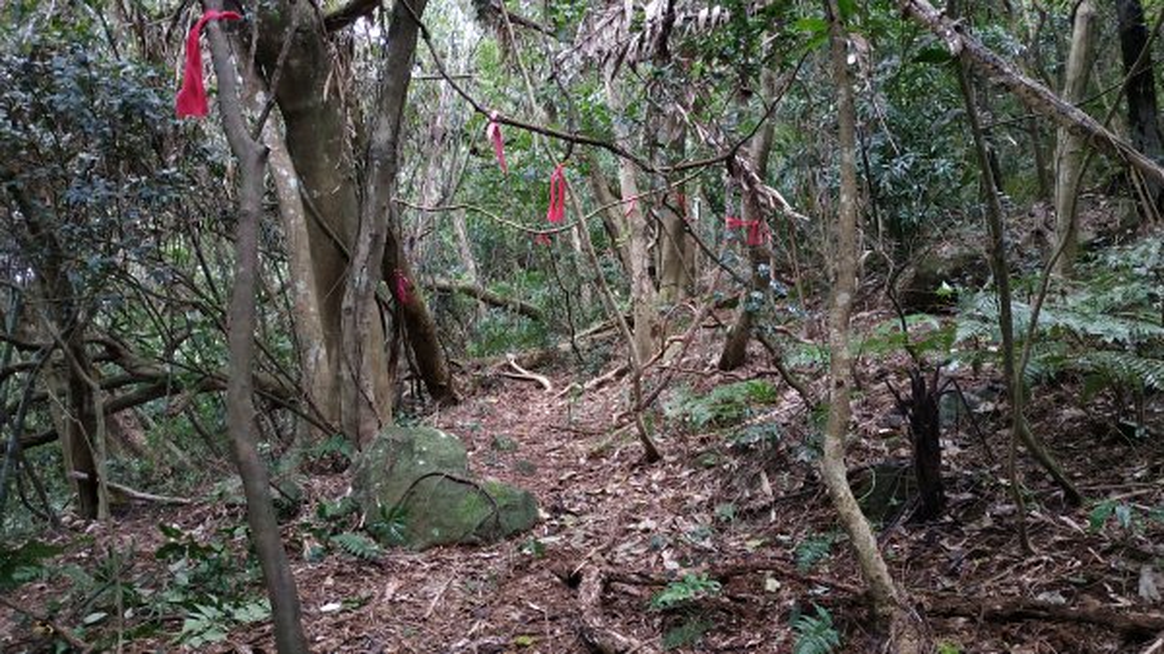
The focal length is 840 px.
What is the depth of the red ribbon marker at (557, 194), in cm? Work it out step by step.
Edge pixels: (561, 164), (554, 225)
Physical size across the line of sight ≈ 36.9 cm
Apparent size = √((561 - 554)² + (225 - 164)²) = 61 px
Distance = focal length · physical size / apparent size = 840 · 36.9 / 61 = 508.1 cm
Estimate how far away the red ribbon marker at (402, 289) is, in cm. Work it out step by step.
Edge pixels: (398, 268), (402, 305)
Physical size across the line of sight ≈ 33.2 cm
Apparent size = √((402 - 398)² + (305 - 268)²) = 37 px
Distance = focal length · physical size / apparent size = 840 · 33.2 / 37 = 753.7 cm
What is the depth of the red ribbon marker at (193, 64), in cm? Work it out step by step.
Edge pixels: (219, 10), (181, 118)
Physical size across the line of sight ≈ 35.0 cm
Apparent size = √((219 - 181)² + (118 - 10)²) = 114 px
Distance = focal length · physical size / apparent size = 840 · 35.0 / 114 = 257.9 cm
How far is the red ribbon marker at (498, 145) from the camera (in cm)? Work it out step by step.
Edge pixels: (492, 110), (502, 172)
Physical size across the line of sight ≈ 34.5 cm
Apparent size = √((502 - 492)² + (172 - 110)²) = 63 px
Distance = focal length · physical size / apparent size = 840 · 34.5 / 63 = 460.0 cm
